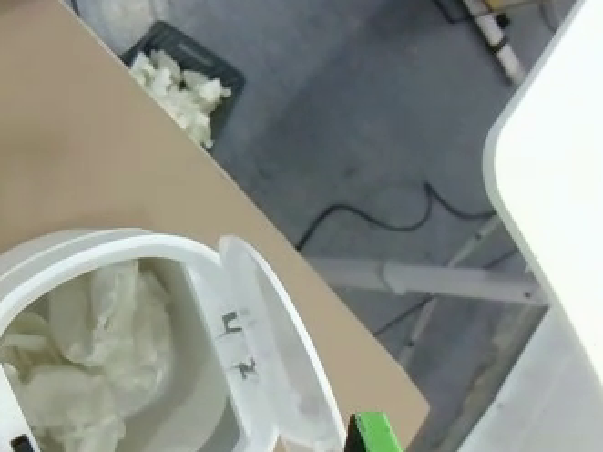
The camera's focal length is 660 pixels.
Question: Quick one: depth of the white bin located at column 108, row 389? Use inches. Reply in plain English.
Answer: It's 14.1in away.

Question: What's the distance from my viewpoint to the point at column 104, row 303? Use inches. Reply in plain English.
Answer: About 13.9in.

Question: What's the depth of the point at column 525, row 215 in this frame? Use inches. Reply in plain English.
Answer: Around 23.0in.

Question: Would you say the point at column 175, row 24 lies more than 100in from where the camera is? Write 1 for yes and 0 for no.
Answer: 0

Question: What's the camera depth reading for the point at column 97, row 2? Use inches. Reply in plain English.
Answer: Maybe 48.5in.

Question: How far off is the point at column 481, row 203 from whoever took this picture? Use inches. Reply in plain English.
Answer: The point at column 481, row 203 sits about 71.2in away.

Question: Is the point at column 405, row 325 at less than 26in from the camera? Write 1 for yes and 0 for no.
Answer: 0

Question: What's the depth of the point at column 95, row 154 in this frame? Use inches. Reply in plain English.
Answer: Estimated at 14.9in.

